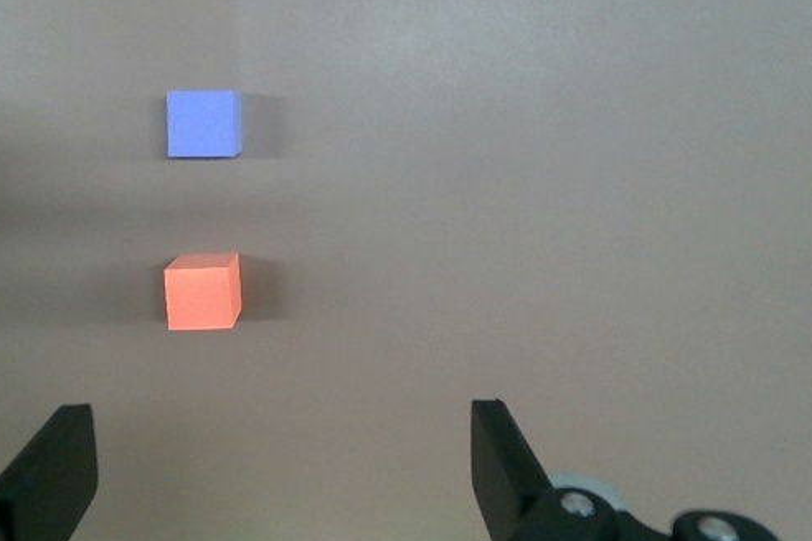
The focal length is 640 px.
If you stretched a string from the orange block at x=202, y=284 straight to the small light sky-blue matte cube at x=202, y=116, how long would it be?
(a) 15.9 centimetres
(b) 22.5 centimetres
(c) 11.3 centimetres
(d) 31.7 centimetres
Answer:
(a) 15.9 centimetres
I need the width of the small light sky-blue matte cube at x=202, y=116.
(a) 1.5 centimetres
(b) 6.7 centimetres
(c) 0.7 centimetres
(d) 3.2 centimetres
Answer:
(b) 6.7 centimetres
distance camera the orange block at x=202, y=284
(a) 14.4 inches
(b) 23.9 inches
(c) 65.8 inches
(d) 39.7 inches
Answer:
(b) 23.9 inches
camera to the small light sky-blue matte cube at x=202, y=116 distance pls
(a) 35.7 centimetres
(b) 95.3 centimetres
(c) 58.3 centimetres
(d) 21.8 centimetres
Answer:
(c) 58.3 centimetres
